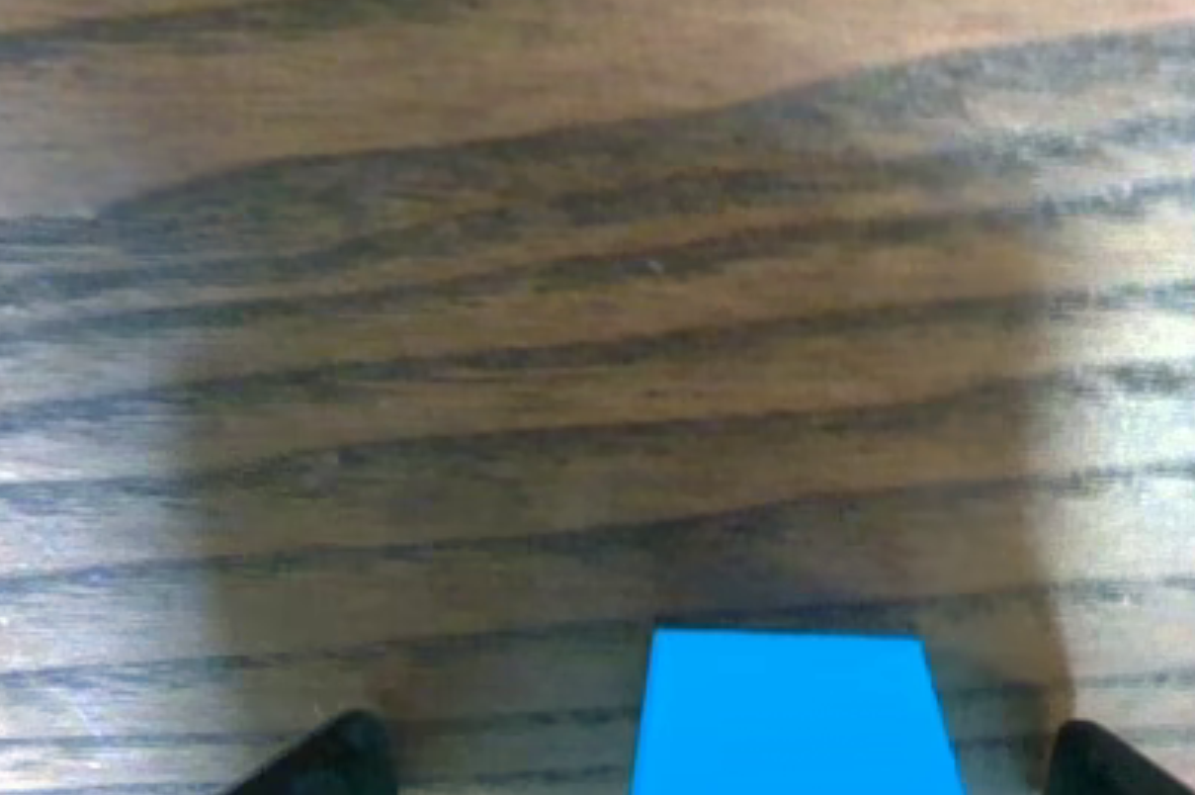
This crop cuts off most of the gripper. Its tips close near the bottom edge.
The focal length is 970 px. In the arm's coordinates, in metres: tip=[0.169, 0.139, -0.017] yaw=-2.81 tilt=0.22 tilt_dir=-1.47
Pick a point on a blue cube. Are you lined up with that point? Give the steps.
Blue cube: pixel (799, 722)
Where the gripper would land: (722, 760)
Gap right in the picture ≈ 0.007 m
Gap up in the picture ≈ 0.014 m
Picture right, in the arm's axes = (cos(yaw), sin(yaw)) = (cos(-2.81), sin(-2.81)) = (-0.946, -0.326)
Picture up, in the arm's axes = (-sin(yaw), cos(yaw)) = (0.326, -0.946)
Move = gap right * picture right + gap up * picture up = 0.007 * (-0.946, -0.326) + 0.014 * (0.326, -0.946) = (-0.002, -0.016) m
Target = tip + move = (0.169, 0.139) + (-0.002, -0.016) = (0.167, 0.123) m
Distance to move = sqrt((-0.002)^2 + (-0.016)^2) = 0.016 m
Lined up (within 0.02 m)? 0.016 < 0.02, so yes
